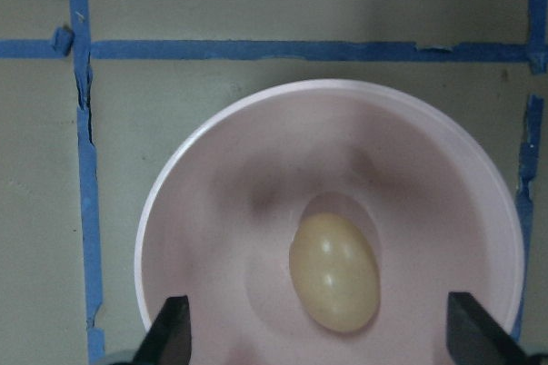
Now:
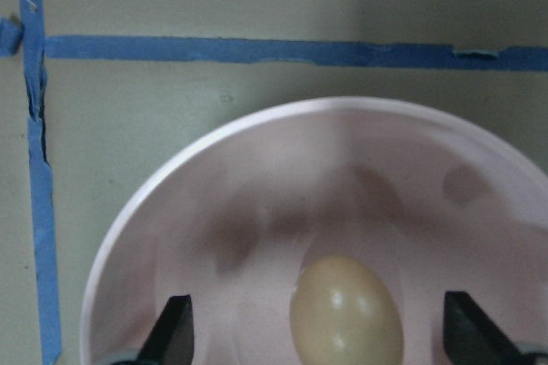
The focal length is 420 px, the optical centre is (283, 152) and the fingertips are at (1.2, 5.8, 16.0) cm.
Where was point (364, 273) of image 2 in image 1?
[348, 226]
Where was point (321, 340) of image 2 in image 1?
[314, 276]
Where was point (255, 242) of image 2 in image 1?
[261, 205]
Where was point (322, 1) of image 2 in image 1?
[311, 9]
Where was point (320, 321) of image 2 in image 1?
[313, 261]
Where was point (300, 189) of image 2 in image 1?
[296, 160]
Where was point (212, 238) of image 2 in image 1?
[227, 202]
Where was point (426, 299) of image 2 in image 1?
[399, 248]
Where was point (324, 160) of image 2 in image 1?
[315, 134]
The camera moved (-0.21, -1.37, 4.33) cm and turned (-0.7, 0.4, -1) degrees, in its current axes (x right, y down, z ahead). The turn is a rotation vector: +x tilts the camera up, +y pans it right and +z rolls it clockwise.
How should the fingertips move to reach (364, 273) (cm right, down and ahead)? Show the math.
In image 1: (348, 226)
Lens distortion: small
With the camera's turn undone = (348, 226) rotated by (0.7, -0.4, 1) degrees = (344, 222)
Disparity in y = 222 - 273 = -51 px
Pixels from centre = 222 - 152 = 70 px
Depth = (focal length * move down - pixels from centre * move ahead) / disparity = (420 * (-1.37) - 70 * 4.33) / (-51) = (-575.4 - 303.1) / (-51) = -878.5 / (-51) = 17.2 cm
Right of the camera = (x - centre x) * depth / focal length = (364 - 283) * 17.2 / 420 = 3.3 cm
Down from the camera = (y - centre y) * depth / focal length = (273 - 152) * 17.2 / 420 = 5.0 cm
From the fingertips = (right, down, depth) - fingertips = (3.3, 5.0, 17.2) - (1.2, 5.8, 16.0) = (2.1, -0.8, 1.2) cm
Between the fingers? maybe
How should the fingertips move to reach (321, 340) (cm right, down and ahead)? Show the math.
In image 1: (314, 276)
Lens distortion: small
With the camera's turn undone = (314, 276) rotated by (0.7, -0.4, 1) degrees = (309, 271)
Disparity in y = 271 - 340 = -69 px
Pixels from centre = 271 - 152 = 119 px
Depth = (focal length * move down - pixels from centre * move ahead) / disparity = (420 * (-1.37) - 119 * 4.33) / (-69) = (-575.4 - 515.27) / (-69) = -1090.67 / (-69) = 15.8 cm
Right of the camera = (x - centre x) * depth / focal length = (321 - 283) * 15.8 / 420 = 1.4 cm
Down from the camera = (y - centre y) * depth / focal length = (340 - 152) * 15.8 / 420 = 7.1 cm
From the fingertips = (right, down, depth) - fingertips = (1.4, 7.1, 15.8) - (1.2, 5.8, 16.0) = (0.2, 1.3, -0.2) cm
Between the fingers? maybe
